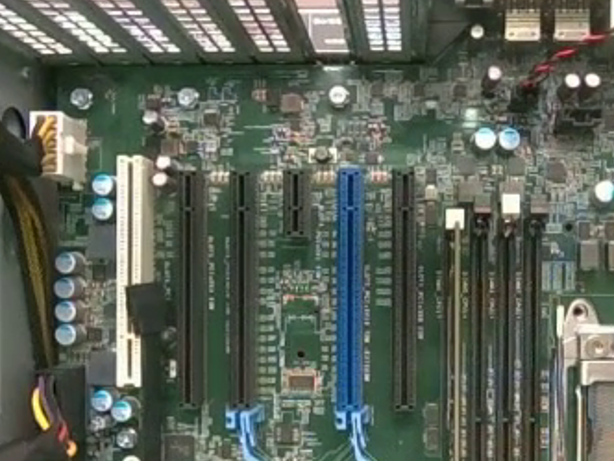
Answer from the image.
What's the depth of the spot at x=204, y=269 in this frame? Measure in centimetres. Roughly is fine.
29 cm
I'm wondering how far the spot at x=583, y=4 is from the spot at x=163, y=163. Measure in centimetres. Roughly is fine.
16 cm
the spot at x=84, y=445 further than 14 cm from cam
yes
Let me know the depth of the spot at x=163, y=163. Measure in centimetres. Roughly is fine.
28 cm
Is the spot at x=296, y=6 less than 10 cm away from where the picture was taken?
no
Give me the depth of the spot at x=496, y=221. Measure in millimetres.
271 mm
